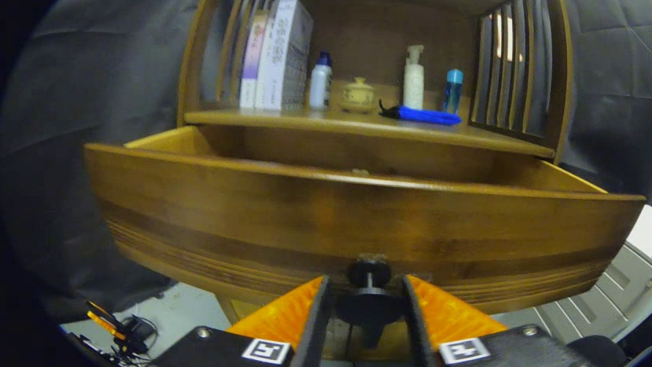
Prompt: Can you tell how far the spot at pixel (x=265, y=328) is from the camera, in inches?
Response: approx. 3.5 in

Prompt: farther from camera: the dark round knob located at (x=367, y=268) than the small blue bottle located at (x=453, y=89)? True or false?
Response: false

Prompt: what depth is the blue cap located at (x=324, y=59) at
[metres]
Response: approx. 0.453 m

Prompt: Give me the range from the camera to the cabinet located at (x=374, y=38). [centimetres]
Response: approx. 53.1 cm

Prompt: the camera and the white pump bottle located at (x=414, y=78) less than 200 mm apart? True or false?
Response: false

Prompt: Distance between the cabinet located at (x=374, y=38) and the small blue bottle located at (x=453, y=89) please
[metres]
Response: approx. 0.246 m

